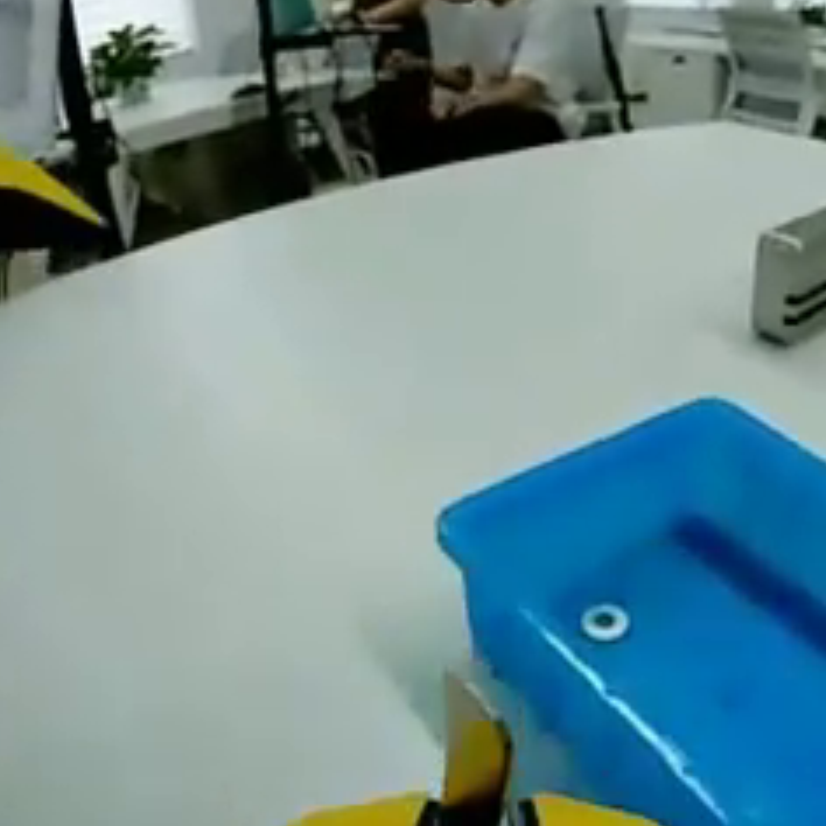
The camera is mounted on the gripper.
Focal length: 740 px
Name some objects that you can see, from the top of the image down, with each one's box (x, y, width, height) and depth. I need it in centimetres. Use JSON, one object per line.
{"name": "white office chair", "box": [718, 10, 101, 123], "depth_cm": 242.9}
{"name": "green potted plant", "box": [88, 24, 80, 81], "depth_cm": 251.3}

